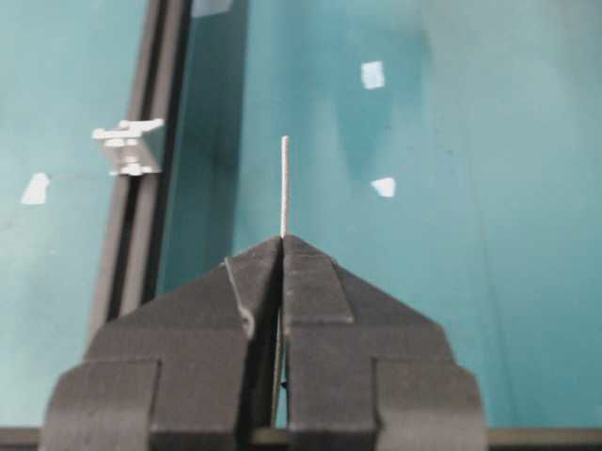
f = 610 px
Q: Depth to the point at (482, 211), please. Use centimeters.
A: 28.7 cm
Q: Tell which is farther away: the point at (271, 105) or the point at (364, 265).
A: The point at (271, 105)
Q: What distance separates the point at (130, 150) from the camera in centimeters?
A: 25.5 cm
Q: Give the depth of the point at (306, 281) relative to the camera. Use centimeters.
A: 10.9 cm
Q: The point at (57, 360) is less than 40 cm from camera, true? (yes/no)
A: Yes
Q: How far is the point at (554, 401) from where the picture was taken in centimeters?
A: 24.4 cm
